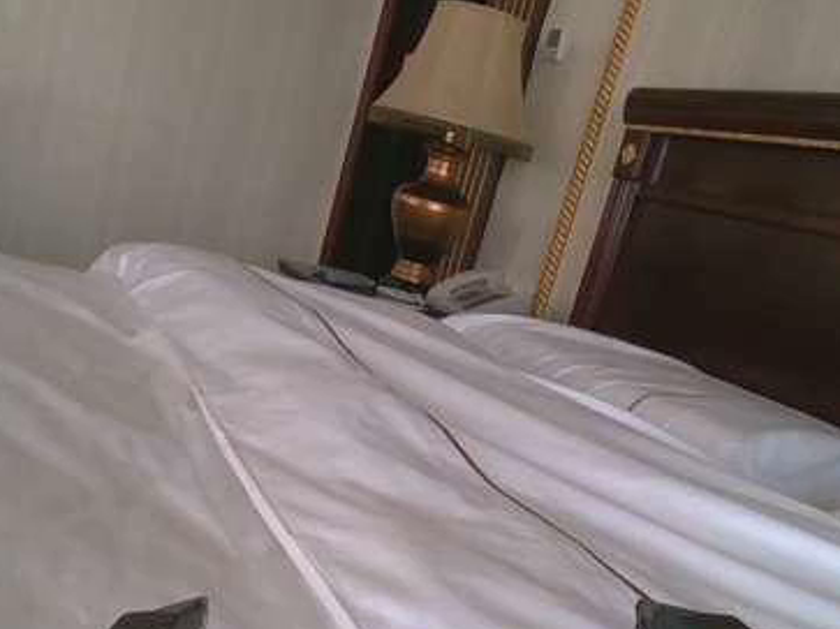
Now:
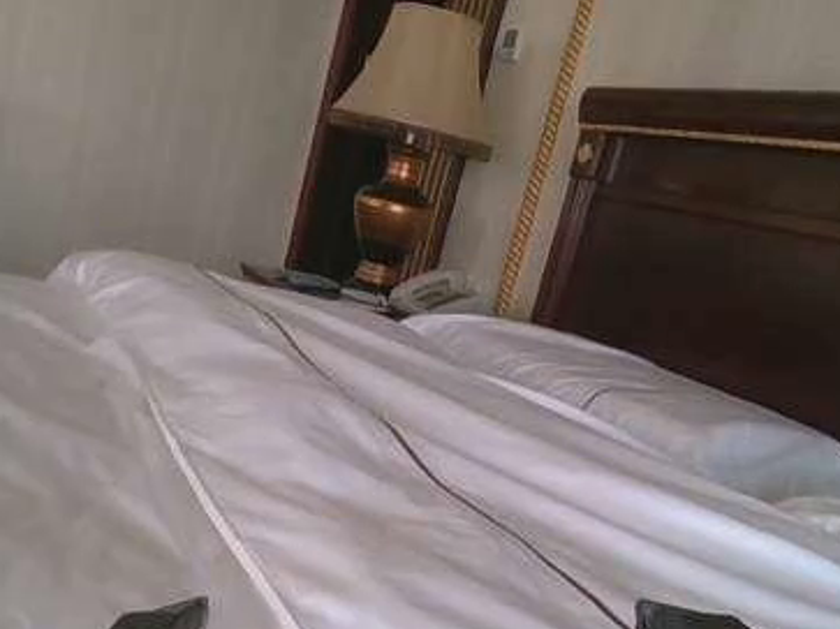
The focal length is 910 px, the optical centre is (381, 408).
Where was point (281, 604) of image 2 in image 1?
[337, 603]
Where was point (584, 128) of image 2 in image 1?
[628, 129]
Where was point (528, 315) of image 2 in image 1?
[566, 317]
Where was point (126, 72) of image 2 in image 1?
[166, 68]
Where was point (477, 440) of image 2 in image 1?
[529, 442]
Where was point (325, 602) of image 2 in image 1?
[383, 602]
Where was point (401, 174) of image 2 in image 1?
[440, 172]
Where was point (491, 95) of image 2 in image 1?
[533, 95]
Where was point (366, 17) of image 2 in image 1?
[407, 15]
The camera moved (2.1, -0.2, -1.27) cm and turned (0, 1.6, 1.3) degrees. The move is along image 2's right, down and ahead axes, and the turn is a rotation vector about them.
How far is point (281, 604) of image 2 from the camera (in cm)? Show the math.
Match in image 1: (337, 603)
Lens distortion: small
With the camera's turn undone = (337, 603) rotated by (0, -1.6, -1.3) degrees = (316, 605)
Disparity in x = 316 - 281 = 35 px
Pixels from centre = 316 - 381 = -65 px
Depth = (focal length * move right - pixels from centre * move ahead) / disparity = (910 * 2.1 - (-65) * (-1.27)) / 35 = (1911 - 82.55) / 35 = 1828.45 / 35 = 52.2 cm
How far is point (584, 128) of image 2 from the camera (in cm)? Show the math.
Match in image 1: (628, 129)
Lens distortion: small
With the camera's turn undone = (628, 129) rotated by (0, -1.6, -1.3) degrees = (595, 126)
Disparity in x = 595 - 584 = 11 px
Pixels from centre = 595 - 381 = 214 px
Depth = (focal length * move right - pixels from centre * move ahead) / disparity = (910 * 2.1 - 214 * (-1.27)) / 11 = (1911 - (-271.78)) / 11 = 2182.78 / 11 = 198.4 cm
